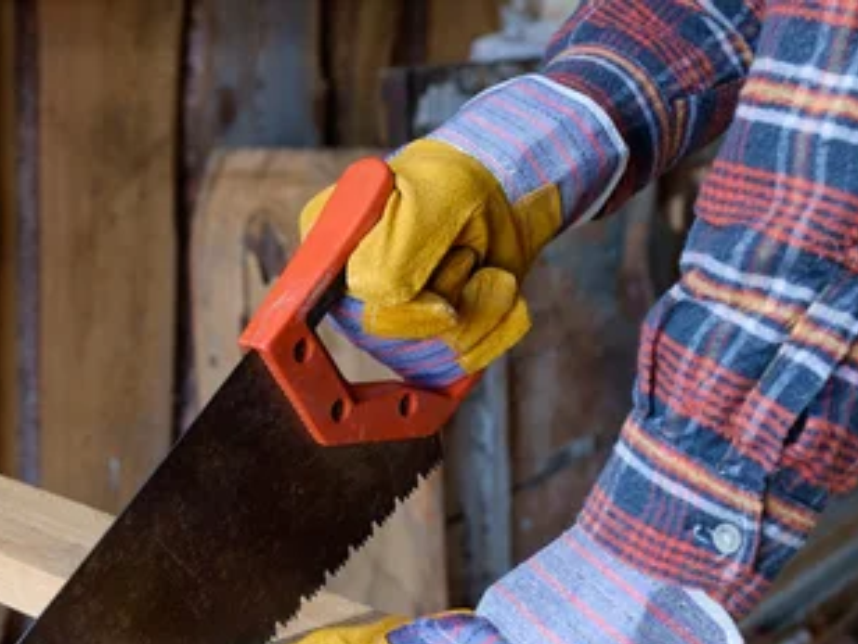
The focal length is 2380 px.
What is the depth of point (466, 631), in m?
1.15
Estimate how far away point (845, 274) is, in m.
1.07
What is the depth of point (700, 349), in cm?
109.6
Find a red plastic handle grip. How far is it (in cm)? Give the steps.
Pixel: (313, 358)
Opposite edges: (344, 174), (357, 441)
Apparent span = sqrt((357 - 344)**2 + (441 - 174)**2) = 267 px
Physical span ~ 13.9 cm
Depth = focal length * physical span / apparent span = 2380 * 13.9 / 267 = 123.9 cm
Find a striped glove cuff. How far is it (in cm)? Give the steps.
Pixel: (541, 143)
Opposite edges: (461, 110), (622, 174)
Apparent span = sqrt((622 - 461)**2 + (174 - 110)**2) = 173 px
Physical span ~ 9.4 cm
Depth = focal length * physical span / apparent span = 2380 * 9.4 / 173 = 129.3 cm
